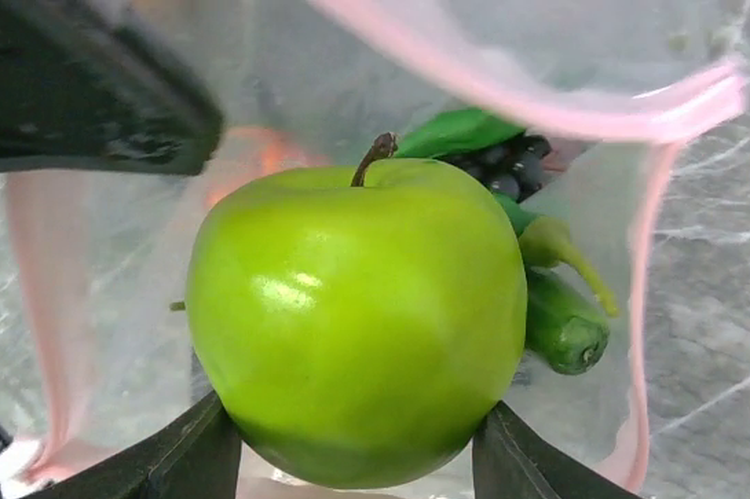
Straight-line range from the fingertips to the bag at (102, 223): 0.350 m.
